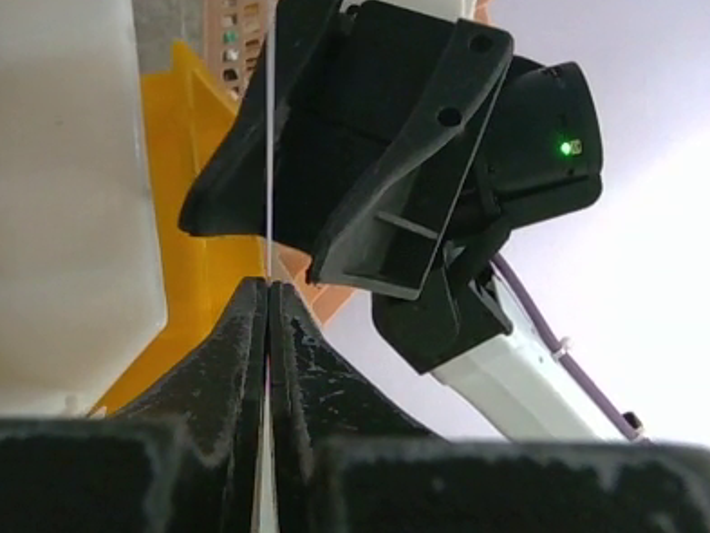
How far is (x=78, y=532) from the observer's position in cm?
3.1

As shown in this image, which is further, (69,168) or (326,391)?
(69,168)

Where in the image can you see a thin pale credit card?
[271,159]

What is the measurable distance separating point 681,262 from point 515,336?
2.022 feet

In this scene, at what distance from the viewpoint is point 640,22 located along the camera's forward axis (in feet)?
3.015

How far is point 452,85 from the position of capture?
245 millimetres

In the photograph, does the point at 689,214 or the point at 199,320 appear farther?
the point at 689,214

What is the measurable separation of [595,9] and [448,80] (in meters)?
0.782

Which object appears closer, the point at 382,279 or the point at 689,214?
the point at 382,279

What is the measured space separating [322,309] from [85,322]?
60.9 centimetres

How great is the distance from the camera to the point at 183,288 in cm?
29.2

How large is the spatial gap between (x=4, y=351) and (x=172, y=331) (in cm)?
6.9

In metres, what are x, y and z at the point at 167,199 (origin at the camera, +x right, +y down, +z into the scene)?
(-0.081, -0.029, 0.298)

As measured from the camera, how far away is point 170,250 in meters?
0.296

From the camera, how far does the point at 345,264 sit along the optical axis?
23.5 cm

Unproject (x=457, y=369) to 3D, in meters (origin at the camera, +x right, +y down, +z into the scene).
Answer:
(0.056, 0.056, 0.404)

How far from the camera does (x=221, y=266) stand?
15.67 inches

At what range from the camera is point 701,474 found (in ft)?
0.115
